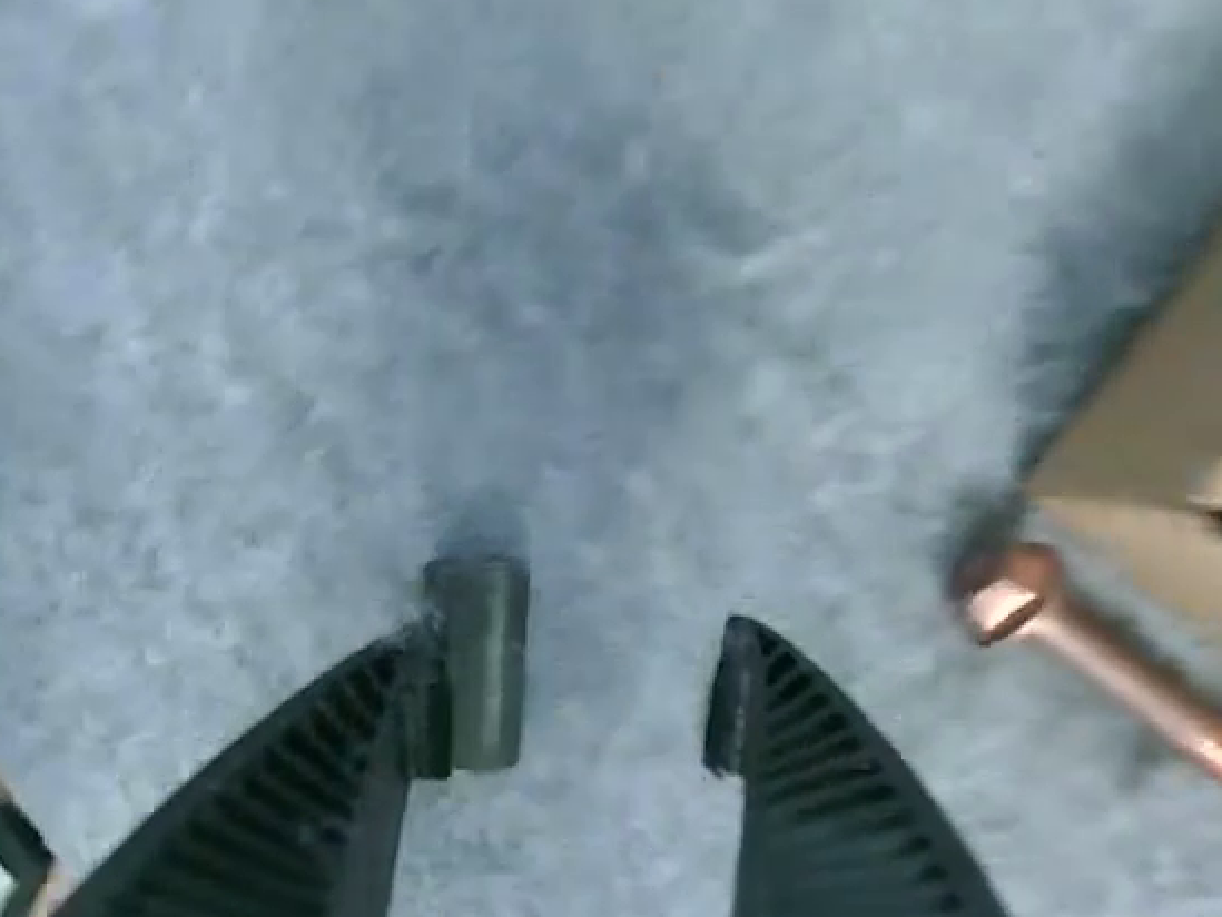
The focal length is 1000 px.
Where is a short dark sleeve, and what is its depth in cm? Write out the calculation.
Location: (477, 664)
Endpoints: (474, 771), (476, 557)
Size in the image = √((476 - 474)² + (771 - 557)²) = 214 px
Real size ≈ 3.6 cm
Depth = focal length · real size / size in the image = 1000 · 3.6 / 214 = 16.8 cm
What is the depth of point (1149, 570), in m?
0.163
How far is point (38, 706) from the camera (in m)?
0.179
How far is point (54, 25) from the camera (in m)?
0.182
